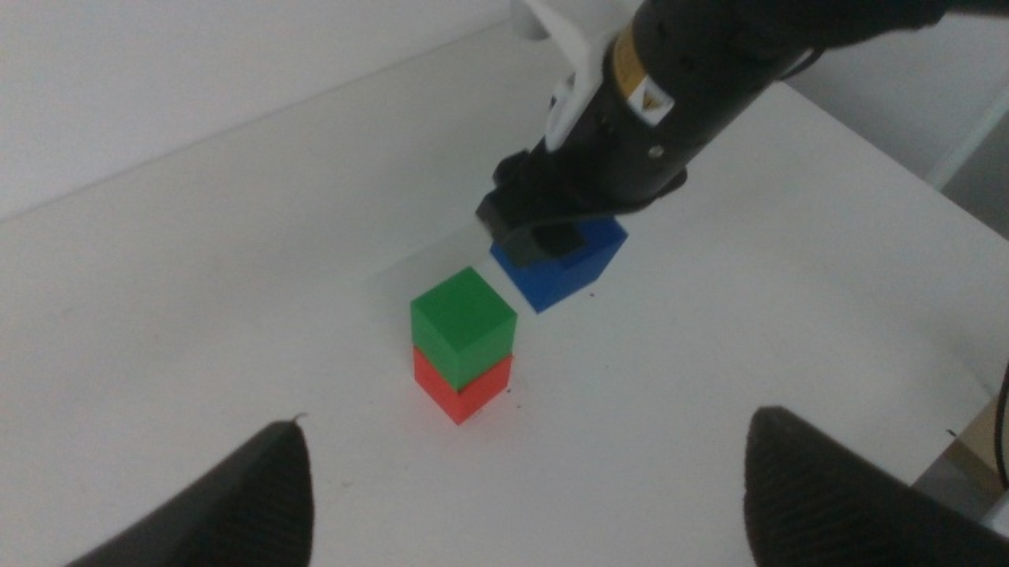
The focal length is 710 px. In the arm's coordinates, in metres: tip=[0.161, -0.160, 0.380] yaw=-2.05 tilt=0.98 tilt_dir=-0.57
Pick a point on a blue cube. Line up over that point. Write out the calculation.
Blue cube: at (562, 265)
Going straight down, the gripper lands: below the image
Gap right in the image ≈ 0.050 m
Gap up in the image ≈ 0.187 m
Image right, in the arm's axes = (cos(yaw), sin(yaw)) = (cos(-2.05), sin(-2.05)) = (-0.461, -0.887)
Image up, in the arm's axes = (-sin(yaw), cos(yaw)) = (0.887, -0.461)
Move = gap right × image right + gap up × image up = 0.050 × (-0.461, -0.887) + 0.187 × (0.887, -0.461) = (0.143, -0.131) m
Target = tip + move = (0.161, -0.160) + (0.143, -0.131) = (0.304, -0.291) m
Distance to move = √(0.143² + (-0.131)²) = 0.194 m
Already lined up (within 0.02 m)? 0.194 ≥ 0.02, so no
